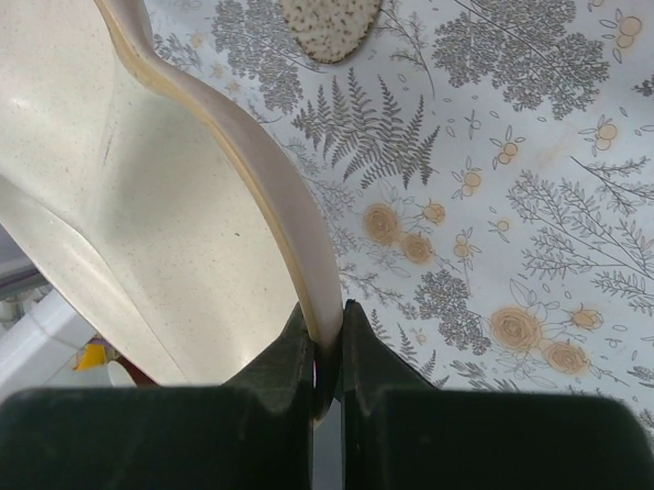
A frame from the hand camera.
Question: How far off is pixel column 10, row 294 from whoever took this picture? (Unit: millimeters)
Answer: I'd estimate 710 millimeters.

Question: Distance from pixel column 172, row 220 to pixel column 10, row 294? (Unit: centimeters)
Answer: About 70.5 centimeters.

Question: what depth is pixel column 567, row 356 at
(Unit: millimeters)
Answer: Depth: 330 millimeters.

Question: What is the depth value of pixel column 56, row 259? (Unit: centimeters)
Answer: It's roughly 22.5 centimeters from the lens.

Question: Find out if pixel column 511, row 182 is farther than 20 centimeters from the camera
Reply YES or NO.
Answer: YES

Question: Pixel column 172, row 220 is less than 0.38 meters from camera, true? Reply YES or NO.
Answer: YES

